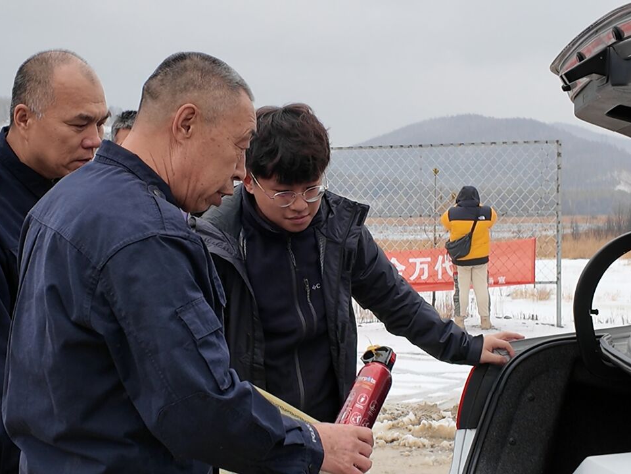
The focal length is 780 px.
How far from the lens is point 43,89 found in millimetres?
2427

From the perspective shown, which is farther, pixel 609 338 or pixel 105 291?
pixel 609 338

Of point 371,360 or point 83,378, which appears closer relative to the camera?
point 83,378

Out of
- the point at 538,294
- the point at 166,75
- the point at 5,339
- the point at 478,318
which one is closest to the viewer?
the point at 166,75

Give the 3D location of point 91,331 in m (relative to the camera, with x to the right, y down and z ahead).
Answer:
(-0.44, 0.18, 1.53)

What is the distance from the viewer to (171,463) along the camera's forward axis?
163cm

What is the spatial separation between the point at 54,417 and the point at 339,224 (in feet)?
4.28

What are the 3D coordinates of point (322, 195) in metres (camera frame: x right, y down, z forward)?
(0.02, -0.14, 2.59)

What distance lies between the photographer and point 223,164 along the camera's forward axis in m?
1.76

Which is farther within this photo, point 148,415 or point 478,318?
point 478,318

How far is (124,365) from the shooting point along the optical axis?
1.53 metres

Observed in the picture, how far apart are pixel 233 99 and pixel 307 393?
3.79 ft

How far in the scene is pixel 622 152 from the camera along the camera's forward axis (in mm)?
50586

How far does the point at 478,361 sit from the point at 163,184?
1271mm

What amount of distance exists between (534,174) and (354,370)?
1081cm

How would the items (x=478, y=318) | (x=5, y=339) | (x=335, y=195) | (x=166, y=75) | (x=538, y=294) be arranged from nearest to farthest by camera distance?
(x=166, y=75) → (x=5, y=339) → (x=335, y=195) → (x=478, y=318) → (x=538, y=294)

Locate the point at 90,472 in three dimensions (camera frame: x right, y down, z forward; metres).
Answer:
(-0.45, 0.47, 1.55)

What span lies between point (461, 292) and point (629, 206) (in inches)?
1021

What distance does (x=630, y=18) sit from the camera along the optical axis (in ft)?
5.75

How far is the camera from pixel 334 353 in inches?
102

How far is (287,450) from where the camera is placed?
5.37 ft

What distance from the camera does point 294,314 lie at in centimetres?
253

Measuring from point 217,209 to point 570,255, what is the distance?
57.4ft
